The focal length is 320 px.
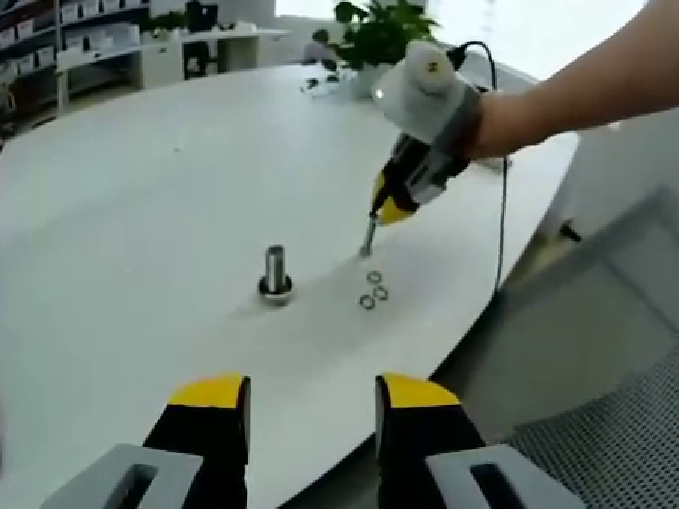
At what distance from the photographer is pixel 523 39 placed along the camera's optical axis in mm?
1680

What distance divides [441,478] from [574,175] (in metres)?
2.51

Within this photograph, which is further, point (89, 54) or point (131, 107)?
point (89, 54)

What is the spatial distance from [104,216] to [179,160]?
0.640 feet

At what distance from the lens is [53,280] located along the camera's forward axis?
0.29 m

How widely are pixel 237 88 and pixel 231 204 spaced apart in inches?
27.38

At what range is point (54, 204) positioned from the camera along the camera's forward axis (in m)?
0.39

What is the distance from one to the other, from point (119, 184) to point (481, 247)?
24.15 inches

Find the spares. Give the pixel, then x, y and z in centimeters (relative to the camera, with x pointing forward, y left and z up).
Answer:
(374, 289), at (37.1, -4.1, -4.1)

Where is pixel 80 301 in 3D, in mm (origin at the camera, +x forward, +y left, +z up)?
(281, 302, -62)

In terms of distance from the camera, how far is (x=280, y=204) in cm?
46.7

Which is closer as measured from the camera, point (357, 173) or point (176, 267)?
point (176, 267)

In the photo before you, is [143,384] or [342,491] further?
[143,384]

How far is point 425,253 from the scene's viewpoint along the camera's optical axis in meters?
0.43

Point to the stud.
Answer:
(276, 276)

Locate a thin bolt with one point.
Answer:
(369, 235)

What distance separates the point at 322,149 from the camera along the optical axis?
0.62 meters

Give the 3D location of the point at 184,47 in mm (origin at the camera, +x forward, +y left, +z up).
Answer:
(3095, 1938, 2653)

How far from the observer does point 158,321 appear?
0.956ft

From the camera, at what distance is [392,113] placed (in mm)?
237

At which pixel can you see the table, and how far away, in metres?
(151, 201), 0.433 metres
